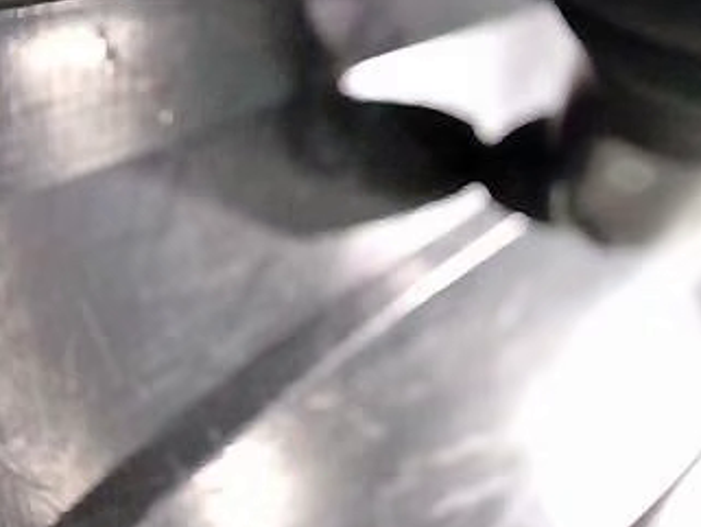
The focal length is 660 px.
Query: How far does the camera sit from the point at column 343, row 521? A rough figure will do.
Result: Approx. 4 inches.
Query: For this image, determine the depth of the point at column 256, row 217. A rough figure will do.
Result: Approx. 4 inches.
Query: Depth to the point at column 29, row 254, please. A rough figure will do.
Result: Approx. 3 inches.
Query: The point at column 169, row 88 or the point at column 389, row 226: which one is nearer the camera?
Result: The point at column 169, row 88.
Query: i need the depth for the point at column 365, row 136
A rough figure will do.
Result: Approx. 4 inches.
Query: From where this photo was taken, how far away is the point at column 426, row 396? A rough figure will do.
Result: Approx. 4 inches.
